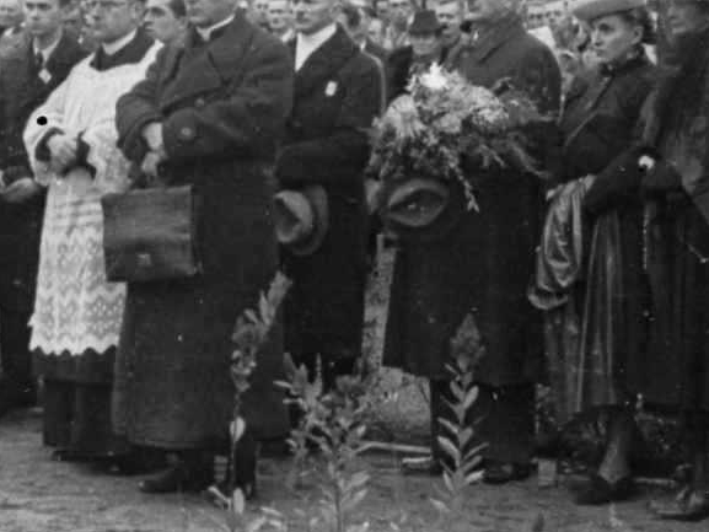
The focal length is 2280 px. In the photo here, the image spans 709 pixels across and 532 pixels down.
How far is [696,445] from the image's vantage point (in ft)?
29.7

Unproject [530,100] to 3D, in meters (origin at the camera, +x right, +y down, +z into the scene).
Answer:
(0.73, -0.69, 9.53)

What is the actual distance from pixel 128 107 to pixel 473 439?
2.06m

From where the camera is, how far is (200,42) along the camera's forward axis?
9.30 m

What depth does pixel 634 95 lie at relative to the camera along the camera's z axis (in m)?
9.18

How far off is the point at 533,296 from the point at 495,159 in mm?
589

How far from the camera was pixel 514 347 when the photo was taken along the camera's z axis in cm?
955

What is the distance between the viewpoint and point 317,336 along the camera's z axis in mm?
10296

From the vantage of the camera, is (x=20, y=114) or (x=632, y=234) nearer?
(x=632, y=234)

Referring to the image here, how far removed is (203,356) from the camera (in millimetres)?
9062

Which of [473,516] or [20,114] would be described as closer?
[473,516]

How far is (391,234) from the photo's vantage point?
970 centimetres

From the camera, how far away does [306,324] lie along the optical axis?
1029 cm

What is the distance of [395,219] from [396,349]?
22.9 inches

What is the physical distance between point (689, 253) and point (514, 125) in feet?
3.16

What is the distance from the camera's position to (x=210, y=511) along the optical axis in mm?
8818

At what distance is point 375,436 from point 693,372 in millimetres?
2128

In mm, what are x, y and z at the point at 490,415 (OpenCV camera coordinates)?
(573, 632, 9691)

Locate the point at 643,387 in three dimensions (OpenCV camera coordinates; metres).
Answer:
(1.13, 0.48, 9.05)

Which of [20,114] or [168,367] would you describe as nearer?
[168,367]

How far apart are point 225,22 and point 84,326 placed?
1.46m
